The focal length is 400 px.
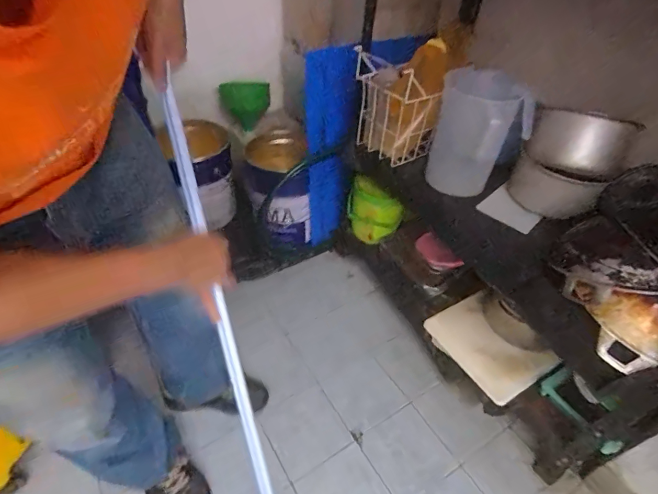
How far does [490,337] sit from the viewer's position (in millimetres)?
1183

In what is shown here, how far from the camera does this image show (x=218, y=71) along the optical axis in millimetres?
1582

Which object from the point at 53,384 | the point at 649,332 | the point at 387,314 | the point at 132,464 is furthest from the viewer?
the point at 387,314

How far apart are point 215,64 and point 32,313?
56.17 inches

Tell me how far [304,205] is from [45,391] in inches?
40.22

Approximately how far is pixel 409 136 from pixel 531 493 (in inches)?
38.96

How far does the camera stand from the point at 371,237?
143.1 centimetres

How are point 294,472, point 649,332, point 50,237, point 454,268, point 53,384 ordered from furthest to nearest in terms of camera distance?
point 454,268
point 294,472
point 649,332
point 53,384
point 50,237

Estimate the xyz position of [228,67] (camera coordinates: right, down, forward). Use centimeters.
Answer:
(-39.6, -70.8, 158.1)

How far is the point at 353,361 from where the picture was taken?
127.2cm

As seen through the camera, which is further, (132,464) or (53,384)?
(132,464)

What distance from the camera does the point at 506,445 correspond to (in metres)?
1.095

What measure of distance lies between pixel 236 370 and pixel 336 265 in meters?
0.826

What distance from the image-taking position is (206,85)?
1.580 m

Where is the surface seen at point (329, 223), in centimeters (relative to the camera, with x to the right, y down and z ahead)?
(0.3, -8.7, 150.3)

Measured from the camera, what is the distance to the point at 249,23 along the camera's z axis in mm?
1546

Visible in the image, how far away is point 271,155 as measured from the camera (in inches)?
63.26

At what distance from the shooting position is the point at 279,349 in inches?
49.40

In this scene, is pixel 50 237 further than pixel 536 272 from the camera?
No

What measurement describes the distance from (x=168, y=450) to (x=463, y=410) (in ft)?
2.607

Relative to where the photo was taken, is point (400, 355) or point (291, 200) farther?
point (291, 200)

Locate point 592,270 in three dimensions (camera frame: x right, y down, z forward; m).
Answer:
(0.509, 0.046, 0.772)

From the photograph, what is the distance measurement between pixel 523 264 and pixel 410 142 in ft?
1.516
